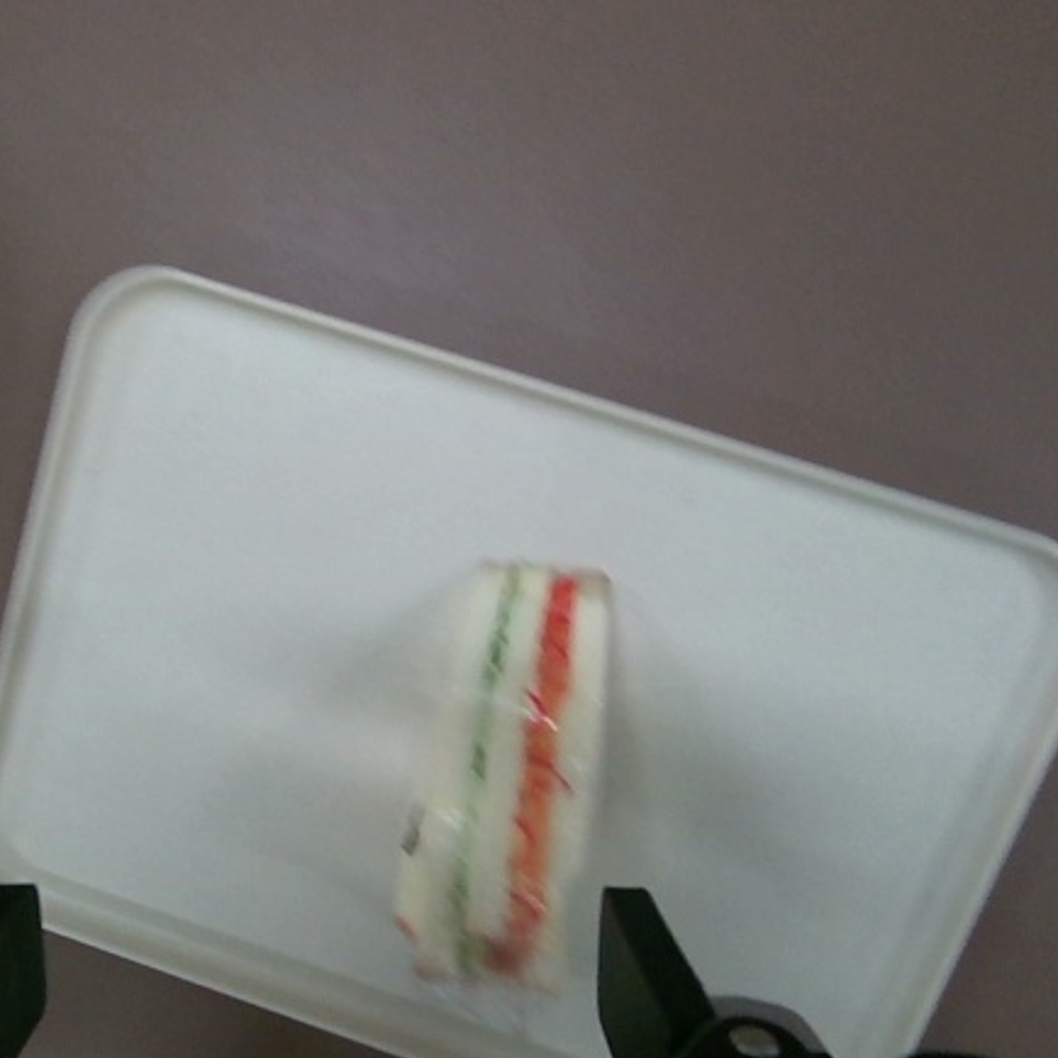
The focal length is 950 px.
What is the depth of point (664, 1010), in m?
0.11
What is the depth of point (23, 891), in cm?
14.0
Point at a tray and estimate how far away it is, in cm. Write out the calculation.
Position in the image: (201, 588)
Edge pixels: (14, 582), (992, 884)
Size in the image = √((992 - 14)² + (884 - 582)²) = 1024 px
Real size ≈ 38.7 cm
Depth = focal length × real size / size in the image = 950 × 38.7 / 1024 = 35.9 cm
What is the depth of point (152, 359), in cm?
35.4
